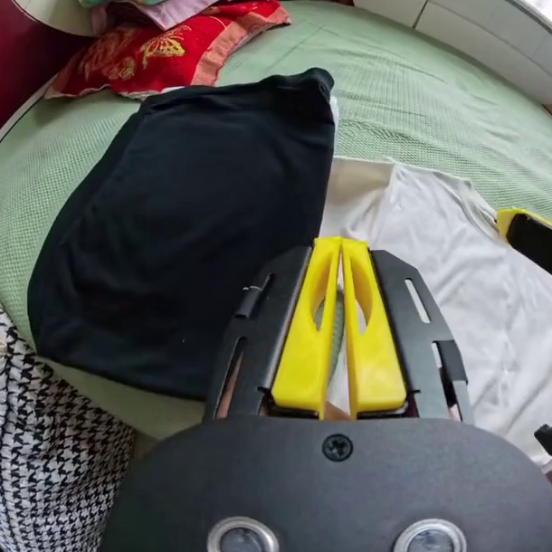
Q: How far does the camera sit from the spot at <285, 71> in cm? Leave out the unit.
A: 47.9
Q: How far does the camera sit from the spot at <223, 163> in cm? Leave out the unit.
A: 27.8
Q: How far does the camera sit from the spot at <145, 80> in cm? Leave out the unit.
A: 40.0
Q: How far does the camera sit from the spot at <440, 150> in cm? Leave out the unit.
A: 38.3
